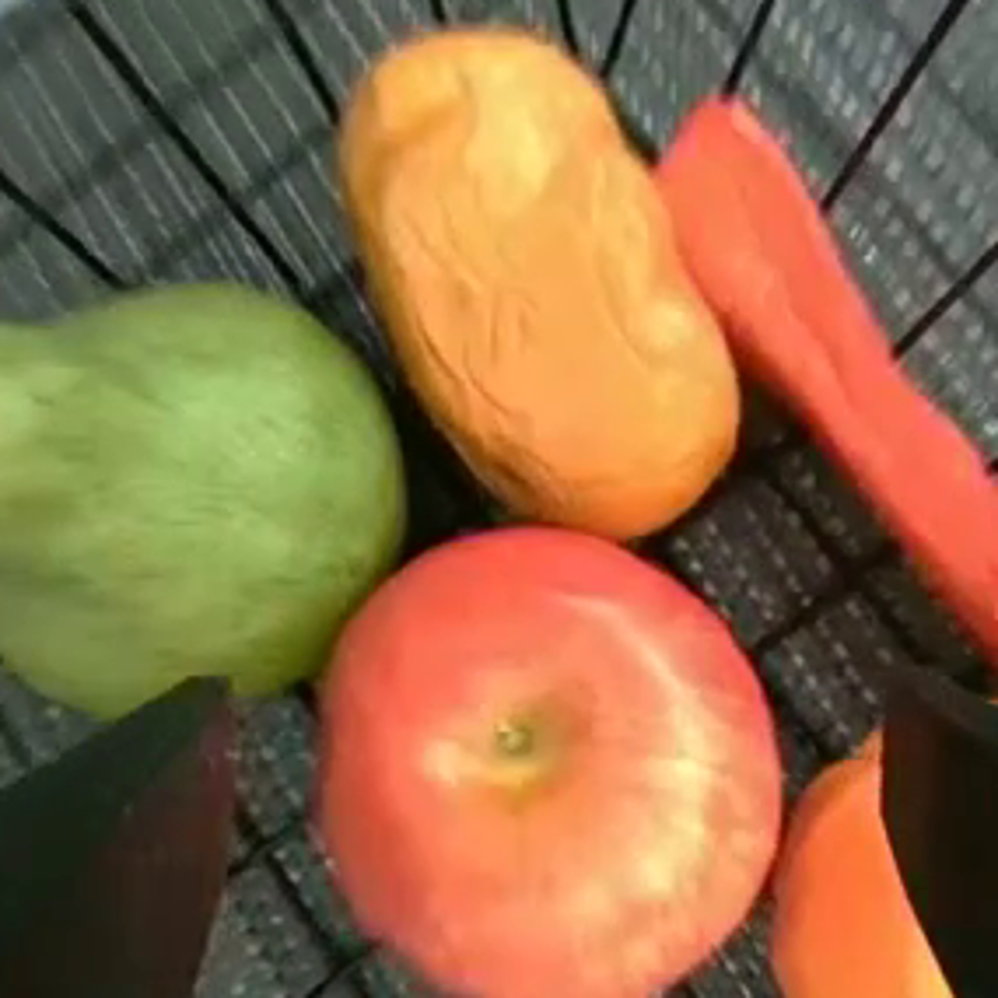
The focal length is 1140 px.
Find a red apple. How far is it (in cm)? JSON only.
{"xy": [551, 772], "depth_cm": 15.6}
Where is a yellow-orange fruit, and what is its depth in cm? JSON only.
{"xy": [534, 271], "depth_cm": 17.3}
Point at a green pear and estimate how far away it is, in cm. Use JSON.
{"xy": [117, 495], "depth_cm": 15.9}
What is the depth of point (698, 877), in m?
0.154
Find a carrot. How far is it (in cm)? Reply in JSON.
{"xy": [866, 446], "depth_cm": 19.3}
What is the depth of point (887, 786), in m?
0.103
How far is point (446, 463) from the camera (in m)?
0.224
